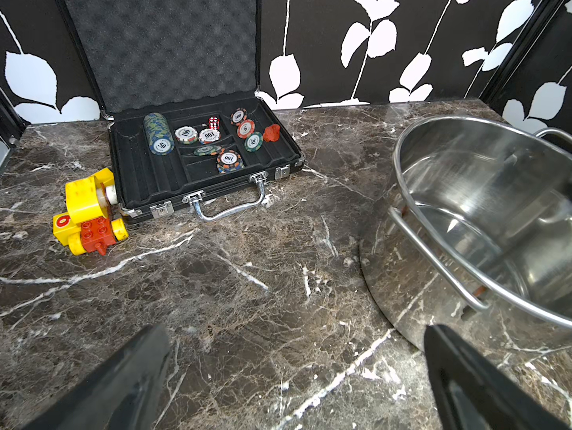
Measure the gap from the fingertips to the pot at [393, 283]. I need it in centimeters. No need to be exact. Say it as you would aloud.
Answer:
twenty-four centimetres
